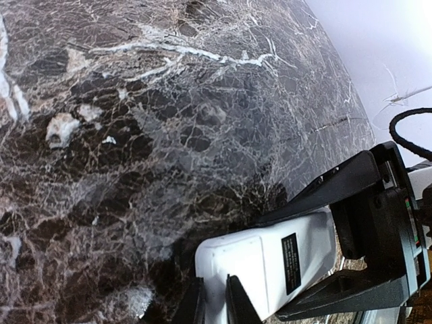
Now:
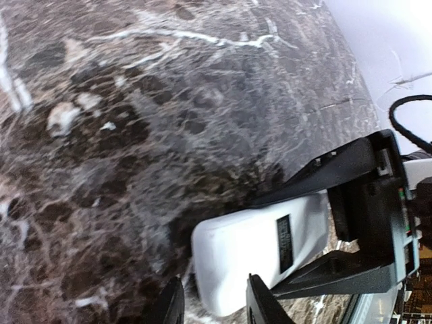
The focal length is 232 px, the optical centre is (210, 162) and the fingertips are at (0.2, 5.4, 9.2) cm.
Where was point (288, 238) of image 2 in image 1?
[294, 258]
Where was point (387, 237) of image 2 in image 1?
[396, 250]
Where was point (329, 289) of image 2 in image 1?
[339, 307]
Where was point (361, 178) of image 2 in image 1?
[366, 191]
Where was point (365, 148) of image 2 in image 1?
[368, 161]
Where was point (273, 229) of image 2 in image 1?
[279, 248]
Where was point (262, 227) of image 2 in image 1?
[267, 245]
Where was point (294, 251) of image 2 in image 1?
[300, 271]
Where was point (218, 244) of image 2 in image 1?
[220, 263]
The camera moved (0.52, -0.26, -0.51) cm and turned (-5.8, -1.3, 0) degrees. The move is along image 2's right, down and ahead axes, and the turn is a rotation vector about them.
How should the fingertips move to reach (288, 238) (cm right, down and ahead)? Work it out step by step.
In image 1: (294, 258)
Lens distortion: too large to triangulate
Depth by eye ~ 13.8 cm
Right of the camera ~ 5.1 cm
Down from the camera ~ 4.9 cm
Offset = (right, down, depth) - fingertips = (5.1, 4.9, 13.8) - (0.2, 5.4, 9.2) = (4.9, -0.5, 4.6) cm
Is that point where the fingertips would close? no
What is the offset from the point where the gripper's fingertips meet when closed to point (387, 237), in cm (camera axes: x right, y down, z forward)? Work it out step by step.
In image 1: (396, 250)
Lens distortion: too large to triangulate
Depth by eye ~ 10.7 cm
Right of the camera ~ 10.7 cm
Down from the camera ~ 4.6 cm
Offset = (right, down, depth) - fingertips = (10.7, 4.6, 10.7) - (0.2, 5.4, 9.2) = (10.5, -0.8, 1.5) cm
Is that point where the fingertips would close? no
